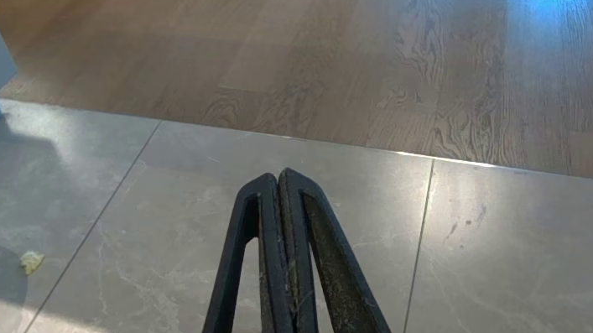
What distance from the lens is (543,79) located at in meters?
1.248

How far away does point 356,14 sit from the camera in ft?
4.834

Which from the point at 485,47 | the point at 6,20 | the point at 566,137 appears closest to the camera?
the point at 566,137

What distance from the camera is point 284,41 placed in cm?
140.2

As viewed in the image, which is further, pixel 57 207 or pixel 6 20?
pixel 6 20

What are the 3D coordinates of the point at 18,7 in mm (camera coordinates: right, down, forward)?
(-852, -487, 1600)

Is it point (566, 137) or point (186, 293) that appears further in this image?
point (566, 137)

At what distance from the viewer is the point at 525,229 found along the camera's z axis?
953 millimetres

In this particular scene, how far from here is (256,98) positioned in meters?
1.241

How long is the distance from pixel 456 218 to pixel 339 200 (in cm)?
20.7

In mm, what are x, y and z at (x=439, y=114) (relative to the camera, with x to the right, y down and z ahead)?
(295, -106, 1177)

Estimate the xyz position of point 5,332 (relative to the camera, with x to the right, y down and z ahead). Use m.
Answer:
(-0.485, 0.276, 0.829)

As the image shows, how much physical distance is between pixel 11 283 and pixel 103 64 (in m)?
0.662

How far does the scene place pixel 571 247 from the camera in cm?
92.5

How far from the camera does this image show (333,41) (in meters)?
1.391

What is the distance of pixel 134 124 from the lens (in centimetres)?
119.1

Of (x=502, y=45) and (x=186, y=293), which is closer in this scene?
(x=186, y=293)

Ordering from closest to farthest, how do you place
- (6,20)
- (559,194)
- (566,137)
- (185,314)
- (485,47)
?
(185,314) < (559,194) < (566,137) < (485,47) < (6,20)

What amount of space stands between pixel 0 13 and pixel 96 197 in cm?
91.4

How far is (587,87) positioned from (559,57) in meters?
0.112

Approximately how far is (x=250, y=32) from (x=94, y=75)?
0.419m

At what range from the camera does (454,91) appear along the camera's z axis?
1230mm

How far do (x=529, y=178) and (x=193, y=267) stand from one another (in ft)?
2.081
